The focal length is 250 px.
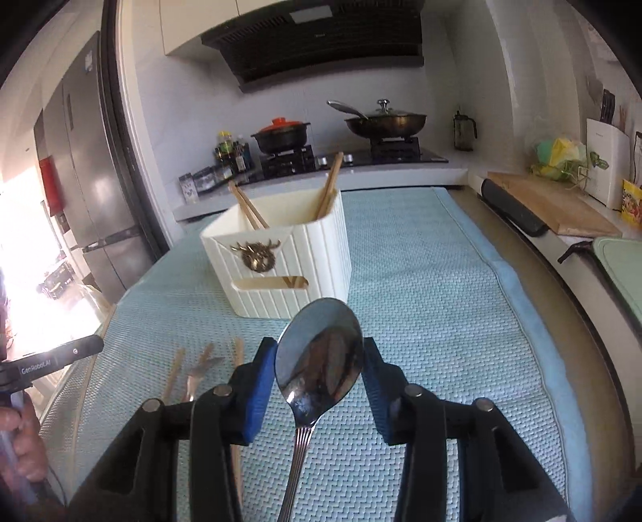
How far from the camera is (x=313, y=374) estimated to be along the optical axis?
0.325ft

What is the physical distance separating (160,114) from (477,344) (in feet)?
3.788

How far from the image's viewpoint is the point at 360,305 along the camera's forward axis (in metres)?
0.305

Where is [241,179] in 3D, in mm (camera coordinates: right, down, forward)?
(-323, -419, 959)

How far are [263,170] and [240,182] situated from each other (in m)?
0.108

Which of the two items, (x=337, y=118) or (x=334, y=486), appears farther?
(x=337, y=118)

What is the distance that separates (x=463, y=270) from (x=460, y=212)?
23.4 cm

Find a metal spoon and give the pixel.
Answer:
(319, 357)

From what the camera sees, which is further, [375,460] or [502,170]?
[502,170]

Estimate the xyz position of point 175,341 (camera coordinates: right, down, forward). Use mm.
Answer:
(-205, 92, 306)

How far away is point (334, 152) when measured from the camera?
3.691 ft

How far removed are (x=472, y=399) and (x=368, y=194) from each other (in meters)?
0.562

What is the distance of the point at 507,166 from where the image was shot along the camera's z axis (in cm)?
60.3

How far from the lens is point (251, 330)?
0.299 meters

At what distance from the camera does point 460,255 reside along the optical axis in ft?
1.127

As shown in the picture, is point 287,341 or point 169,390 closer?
point 287,341

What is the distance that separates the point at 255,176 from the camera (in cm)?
89.0

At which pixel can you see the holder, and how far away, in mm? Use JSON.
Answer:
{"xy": [281, 265], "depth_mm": 254}

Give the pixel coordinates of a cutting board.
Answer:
(550, 205)

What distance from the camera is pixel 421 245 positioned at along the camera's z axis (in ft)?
1.280
